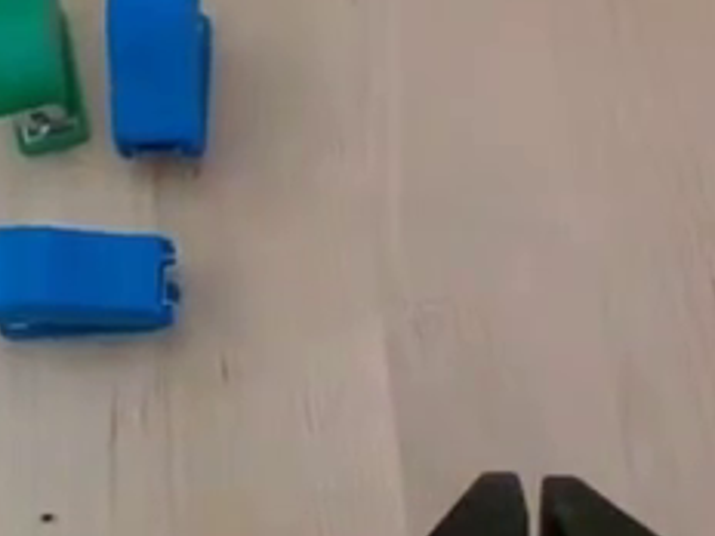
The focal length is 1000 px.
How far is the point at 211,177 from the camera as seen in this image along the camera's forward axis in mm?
229

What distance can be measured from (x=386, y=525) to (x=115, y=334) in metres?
0.071

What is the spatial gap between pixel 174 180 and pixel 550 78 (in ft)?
0.288

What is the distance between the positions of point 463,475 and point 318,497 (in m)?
0.030

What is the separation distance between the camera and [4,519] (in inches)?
8.15

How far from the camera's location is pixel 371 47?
23.6cm

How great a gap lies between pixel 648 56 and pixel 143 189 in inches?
4.66

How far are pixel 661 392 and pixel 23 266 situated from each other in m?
0.131

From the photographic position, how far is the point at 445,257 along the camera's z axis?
0.714 ft

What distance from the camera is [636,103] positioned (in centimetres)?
22.6

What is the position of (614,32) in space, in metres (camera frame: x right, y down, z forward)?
(0.060, -0.054, 0.232)

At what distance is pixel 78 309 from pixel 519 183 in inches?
3.80

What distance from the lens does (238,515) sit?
0.665ft

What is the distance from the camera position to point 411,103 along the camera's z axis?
0.231 metres

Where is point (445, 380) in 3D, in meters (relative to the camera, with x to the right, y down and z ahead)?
(0.019, 0.024, 0.208)

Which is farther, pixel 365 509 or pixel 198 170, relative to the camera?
pixel 198 170

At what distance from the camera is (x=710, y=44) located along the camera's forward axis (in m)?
0.229

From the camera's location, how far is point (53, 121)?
0.747 ft

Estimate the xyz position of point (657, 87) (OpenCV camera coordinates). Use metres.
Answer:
(0.069, -0.041, 0.226)

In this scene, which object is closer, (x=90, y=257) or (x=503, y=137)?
(x=90, y=257)
